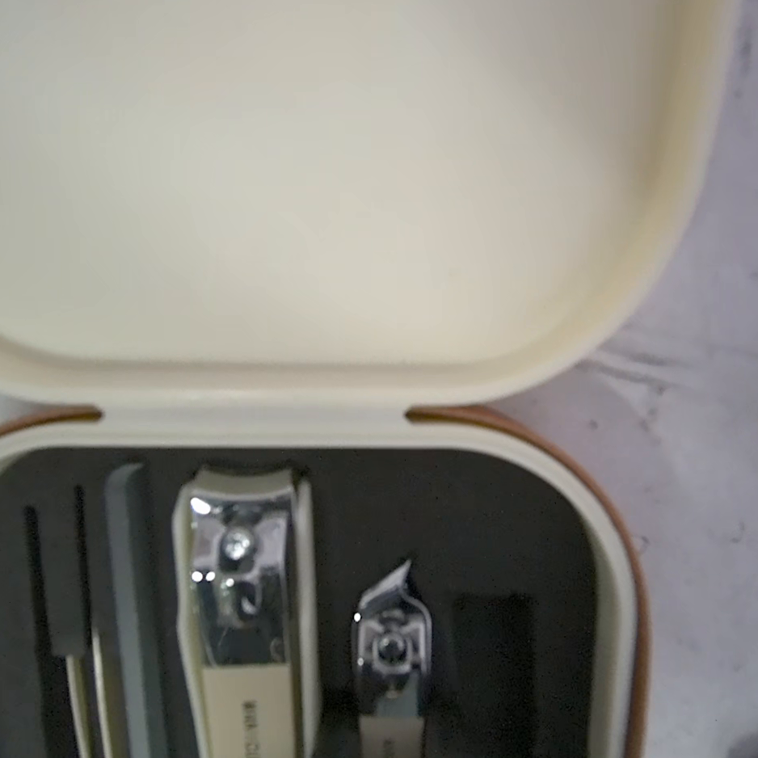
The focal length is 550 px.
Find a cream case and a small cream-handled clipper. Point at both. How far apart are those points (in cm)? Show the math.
Cream case: pixel (280, 200), depth ≈ 6.4 cm
Small cream-handled clipper: pixel (243, 516), depth ≈ 7.8 cm
Difference across the image ≈ 3.8 cm
Depth difference = 7.8 − 6.4 = 1.4 cm
Distance = √(difference across the image² + depth difference²) = √(3.8² + 1.4²) = 4.0 cm
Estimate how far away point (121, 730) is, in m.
0.088
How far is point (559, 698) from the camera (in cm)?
8.6
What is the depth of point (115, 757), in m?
0.090
